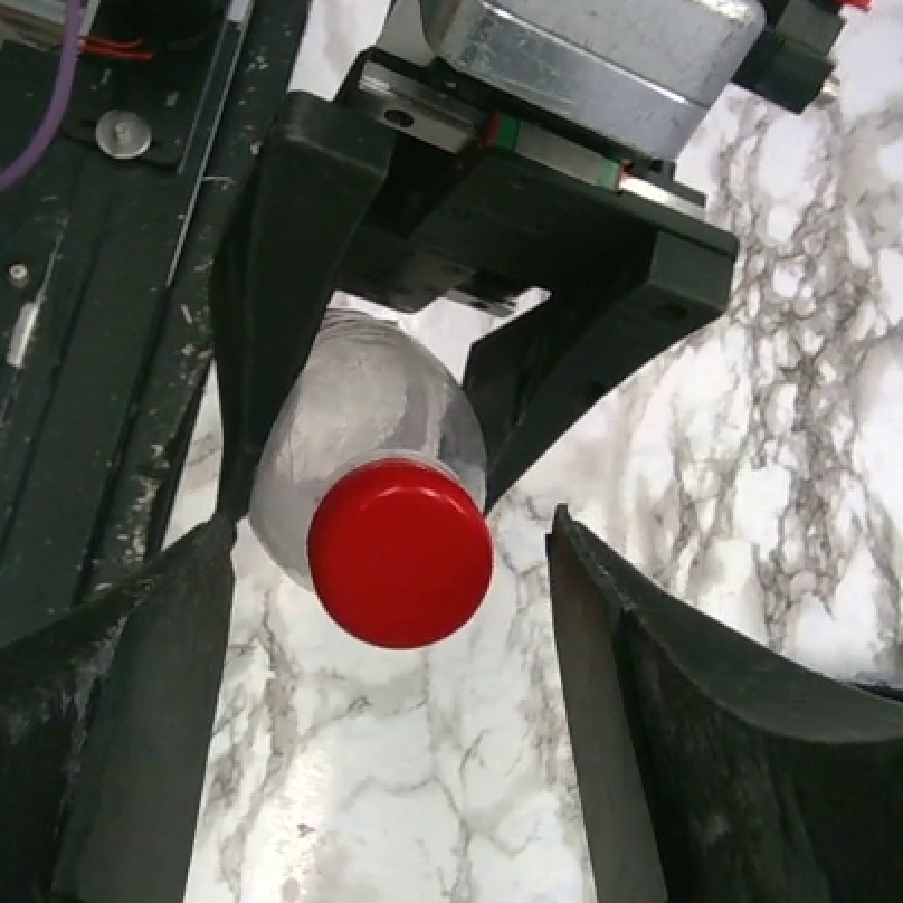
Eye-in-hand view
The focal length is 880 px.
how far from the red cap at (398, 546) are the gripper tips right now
0.2 inches
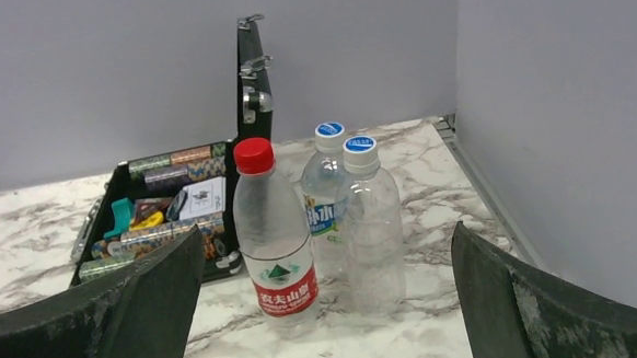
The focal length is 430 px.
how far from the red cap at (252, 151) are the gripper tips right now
8.3 inches
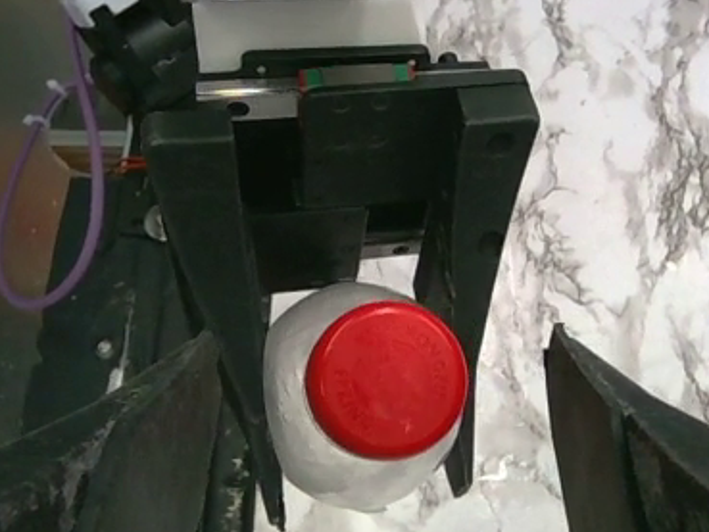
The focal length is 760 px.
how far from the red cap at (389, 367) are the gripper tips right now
0.2 inches
